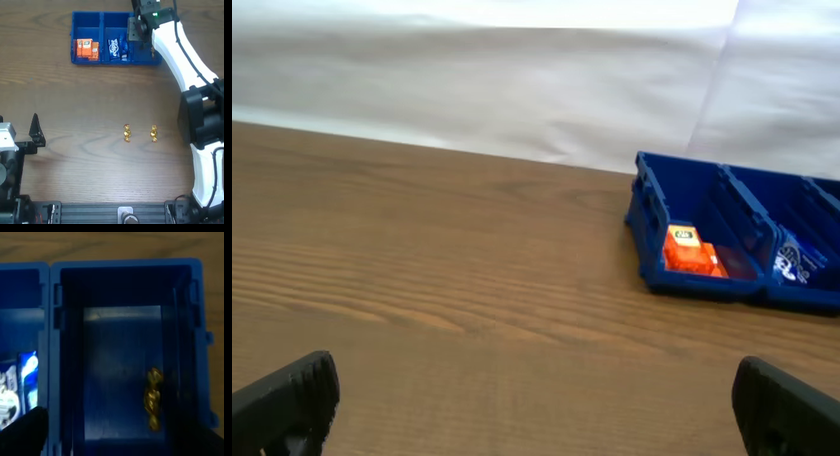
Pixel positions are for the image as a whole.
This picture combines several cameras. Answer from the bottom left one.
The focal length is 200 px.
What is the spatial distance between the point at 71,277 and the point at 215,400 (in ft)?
0.60

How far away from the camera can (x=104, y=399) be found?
206mm

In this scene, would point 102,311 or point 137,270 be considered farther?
point 102,311

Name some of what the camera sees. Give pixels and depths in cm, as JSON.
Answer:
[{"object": "single gold candy", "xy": [152, 399], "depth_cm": 18.8}]

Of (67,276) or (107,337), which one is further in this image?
(107,337)

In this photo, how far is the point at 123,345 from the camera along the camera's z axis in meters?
0.21

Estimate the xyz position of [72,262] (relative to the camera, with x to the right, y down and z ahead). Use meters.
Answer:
(-0.027, -0.056, 0.140)

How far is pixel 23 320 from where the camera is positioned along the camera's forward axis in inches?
8.38

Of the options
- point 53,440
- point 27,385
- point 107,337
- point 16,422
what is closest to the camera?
point 16,422

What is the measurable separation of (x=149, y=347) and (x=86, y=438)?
0.11 metres

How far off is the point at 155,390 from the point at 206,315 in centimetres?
10.2

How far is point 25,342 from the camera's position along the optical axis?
210 mm

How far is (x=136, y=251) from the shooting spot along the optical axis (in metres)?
0.23

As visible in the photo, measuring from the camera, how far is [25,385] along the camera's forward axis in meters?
0.18

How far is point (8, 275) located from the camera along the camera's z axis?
0.15 metres

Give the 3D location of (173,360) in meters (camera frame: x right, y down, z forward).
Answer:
(0.052, 0.014, 0.174)

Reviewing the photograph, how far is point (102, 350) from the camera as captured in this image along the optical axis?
0.21 meters

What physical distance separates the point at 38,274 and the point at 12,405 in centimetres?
11.5
